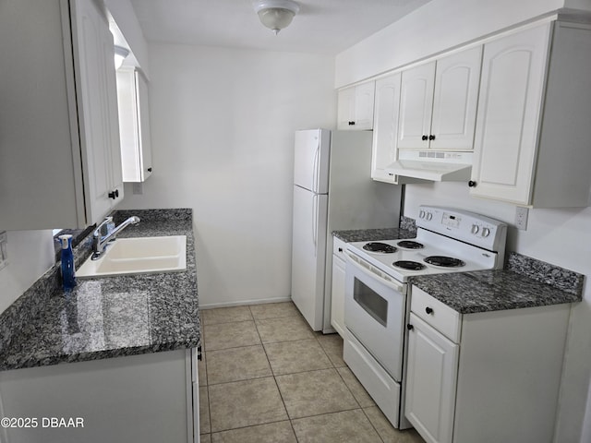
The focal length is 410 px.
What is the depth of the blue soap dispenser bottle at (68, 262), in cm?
196.7
